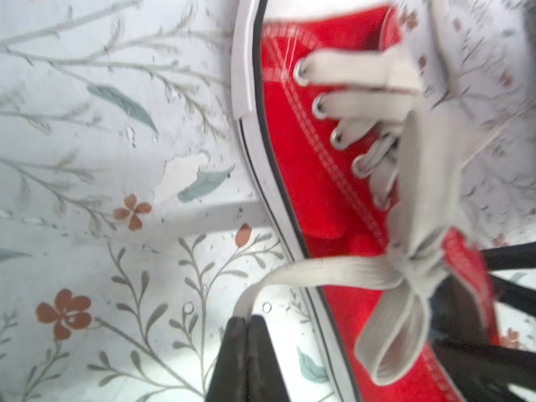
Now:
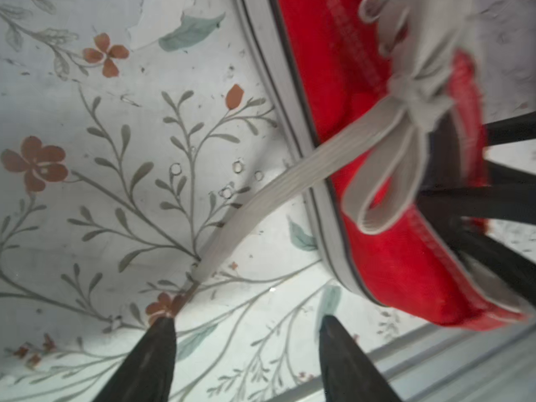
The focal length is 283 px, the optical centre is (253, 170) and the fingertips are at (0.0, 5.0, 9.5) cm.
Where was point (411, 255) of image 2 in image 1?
out of view
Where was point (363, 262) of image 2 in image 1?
out of view
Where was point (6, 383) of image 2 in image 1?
out of view
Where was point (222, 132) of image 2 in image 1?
[231, 269]
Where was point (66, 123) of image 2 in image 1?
[94, 274]
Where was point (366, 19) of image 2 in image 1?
[359, 175]
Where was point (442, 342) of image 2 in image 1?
out of view
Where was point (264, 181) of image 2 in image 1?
[271, 312]
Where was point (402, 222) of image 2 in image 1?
[416, 367]
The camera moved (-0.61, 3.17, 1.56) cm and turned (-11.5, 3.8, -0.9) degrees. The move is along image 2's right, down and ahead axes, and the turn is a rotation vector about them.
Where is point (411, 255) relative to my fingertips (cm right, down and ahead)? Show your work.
Match in image 1: out of view, so can't triangulate
Estimated depth ≈ 10.8 cm
Right of the camera ≈ 6.1 cm
Down from the camera ≈ 3.0 cm
Offset = (right, down, depth) − fingertips = (6.1, 3.0, 10.8) − (0.0, 5.0, 9.5) = (6.1, -2.0, 1.3) cm
Between the fingers? no
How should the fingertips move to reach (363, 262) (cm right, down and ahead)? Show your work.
Match in image 1: out of view, so can't triangulate
Estimated depth ≈ 12.5 cm
Right of the camera ≈ 4.9 cm
Down from the camera ≈ 3.8 cm
Offset = (right, down, depth) − fingertips = (4.9, 3.8, 12.5) − (0.0, 5.0, 9.5) = (4.9, -1.2, 3.0) cm
Between the fingers? no
